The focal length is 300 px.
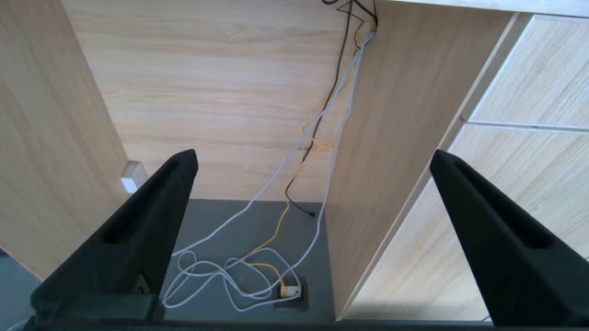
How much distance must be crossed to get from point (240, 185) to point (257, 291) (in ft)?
1.27

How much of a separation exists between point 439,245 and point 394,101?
0.29 meters

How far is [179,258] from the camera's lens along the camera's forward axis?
108.6cm

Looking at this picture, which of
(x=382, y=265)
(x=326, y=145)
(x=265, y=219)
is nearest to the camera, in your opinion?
(x=382, y=265)

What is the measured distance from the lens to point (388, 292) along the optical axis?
75.5cm

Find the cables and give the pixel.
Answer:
(248, 275)

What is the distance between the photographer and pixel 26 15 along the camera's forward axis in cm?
63.5

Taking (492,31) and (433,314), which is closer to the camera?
(492,31)

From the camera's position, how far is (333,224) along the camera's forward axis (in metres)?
1.06

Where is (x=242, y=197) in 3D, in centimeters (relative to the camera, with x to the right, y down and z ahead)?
(-20.7, 8.9, 123.5)

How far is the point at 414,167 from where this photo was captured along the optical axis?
50.2 centimetres

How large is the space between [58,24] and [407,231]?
34.90 inches

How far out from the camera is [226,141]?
1.02m

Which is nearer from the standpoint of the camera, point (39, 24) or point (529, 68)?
point (529, 68)

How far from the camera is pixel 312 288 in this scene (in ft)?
3.44

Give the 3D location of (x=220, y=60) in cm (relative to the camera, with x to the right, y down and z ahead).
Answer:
(-19.7, -30.5, 82.0)

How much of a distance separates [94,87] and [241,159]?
473mm

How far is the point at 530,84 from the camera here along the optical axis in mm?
332
